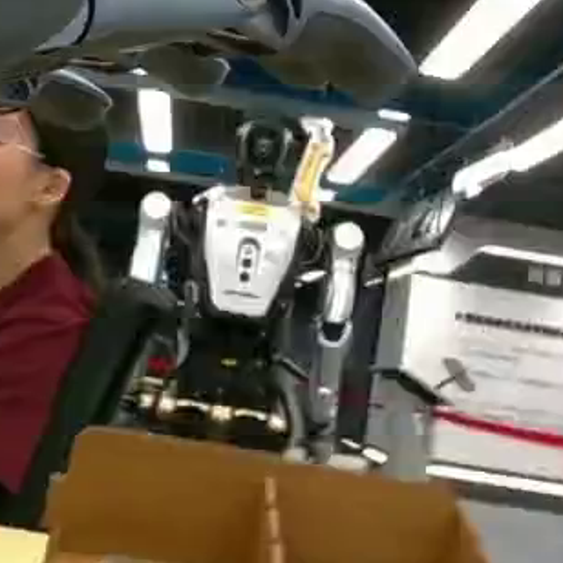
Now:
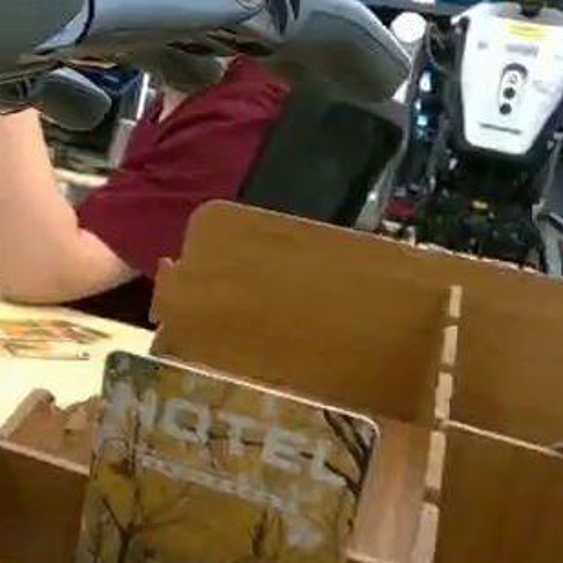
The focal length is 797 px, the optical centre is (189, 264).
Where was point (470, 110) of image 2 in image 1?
[215, 279]
